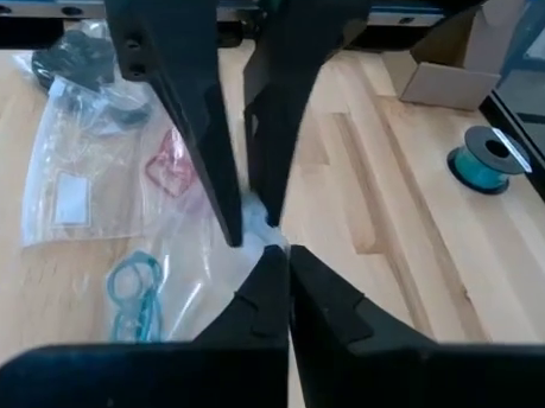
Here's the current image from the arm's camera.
<question>Looking at this frame, how far are the fingertips from the teal roll at <486, 159>?</question>
<answer>Roughly 34.6 centimetres.</answer>
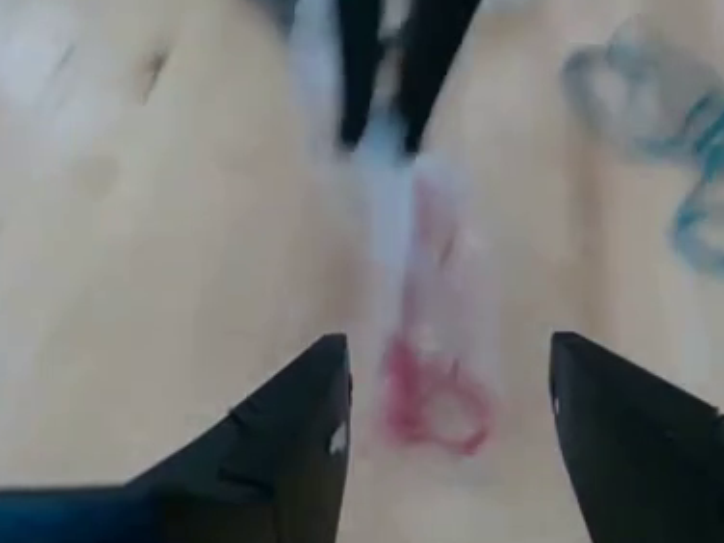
<question>Looking at this frame, how far are the fingertips from the bag at <420, 287>?</question>
<answer>Roughly 16.5 centimetres.</answer>
